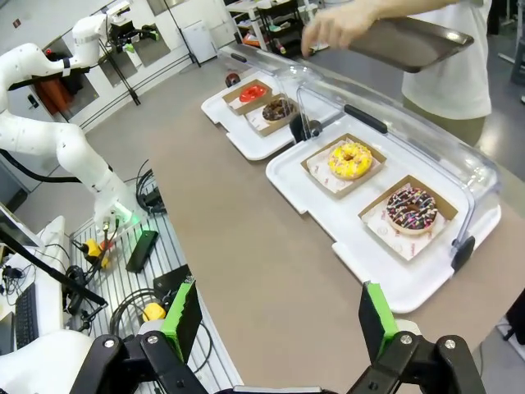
Of left or right, which half of the picture contains the yellow donut at x=350, y=159?
right
If this image were projected onto a see-through screen, is the sprinkled donut at x=411, y=207 on the right or left for viewers behind the screen?
left
Does a leftward nudge carry the cardboard tray at x=353, y=185 toward the centre or away from the centre of the image?
toward the centre
